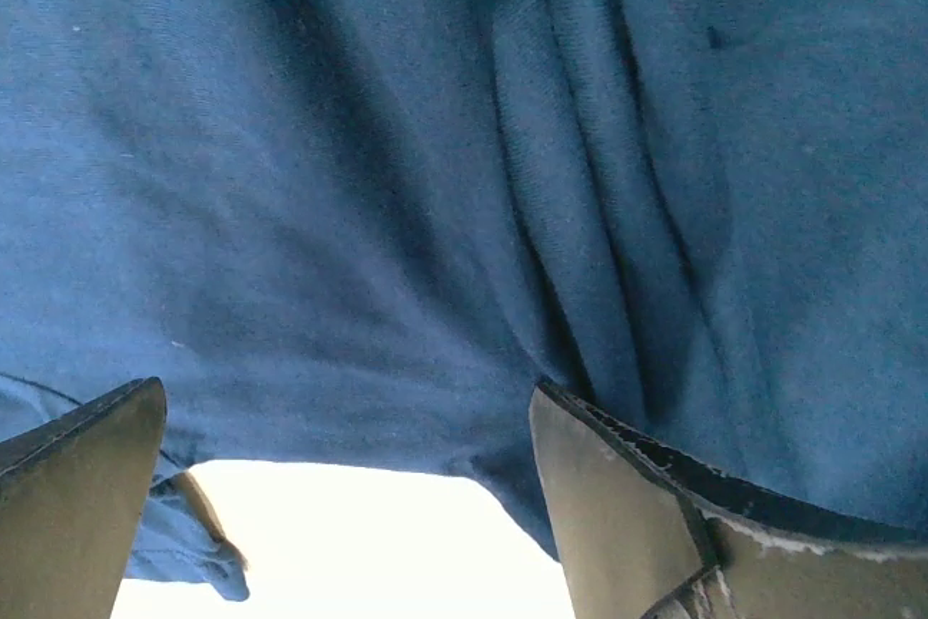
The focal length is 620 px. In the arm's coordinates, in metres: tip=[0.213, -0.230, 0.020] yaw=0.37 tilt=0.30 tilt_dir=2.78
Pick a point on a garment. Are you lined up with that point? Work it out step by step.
Garment: at (341, 182)
Going straight down, the gripper lands at: (356, 367)
Gap right in the picture ≈ -0.003 m
Gap up in the picture ≈ 0.050 m
Picture right, in the arm's axes = (cos(yaw), sin(yaw)) = (cos(0.37), sin(0.37)) = (0.932, 0.362)
Picture up, in the arm's axes = (-sin(yaw), cos(yaw)) = (-0.362, 0.932)
Move = gap right × picture right + gap up × picture up = -0.003 × (0.932, 0.362) + 0.050 × (-0.362, 0.932) = (-0.021, 0.046) m
New position = tip + move = (0.213, -0.230) + (-0.021, 0.046) = (0.192, -0.184) m
Length of the move = √((-0.021)² + 0.046²) = 0.051 m
Lined up (within 0.02 m)? 0.051 ≥ 0.02, so no
